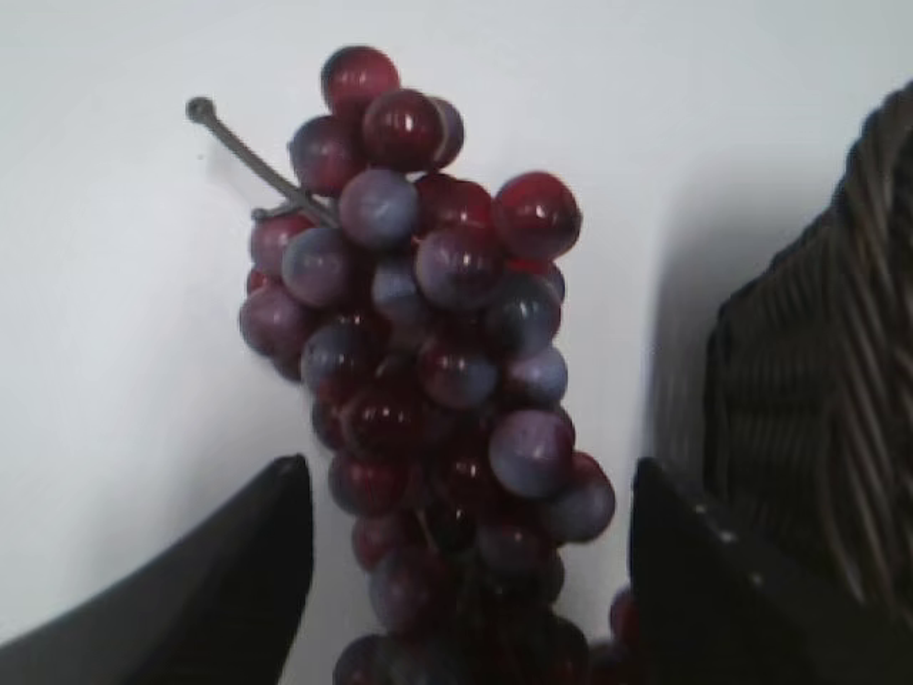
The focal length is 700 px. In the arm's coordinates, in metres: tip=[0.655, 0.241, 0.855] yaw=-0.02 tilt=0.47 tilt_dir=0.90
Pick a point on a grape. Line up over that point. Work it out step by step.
Grape: pixel (427, 386)
Spot straight below the gripper: (417, 466)
Error right in the picture: about 0.001 m
Error up in the picture: about 0.019 m
Picture right, in the arm's axes = (cos(yaw), sin(yaw)) = (cos(-0.02), sin(-0.02)) = (1.000, -0.020)
Picture up, in the arm's axes = (-sin(yaw), cos(yaw)) = (0.020, 1.000)
Move = error right * picture right + error up * picture up = 0.001 * (1.000, -0.020) + 0.019 * (0.020, 1.000) = (0.001, 0.019) m
Goal = tip + move = (0.655, 0.241) + (0.001, 0.019) = (0.656, 0.260) m
Distance to move = sqrt(0.001^2 + 0.019^2) = 0.019 m
Lined up before moving (within 0.02 m)? 0.019 < 0.02, so yes
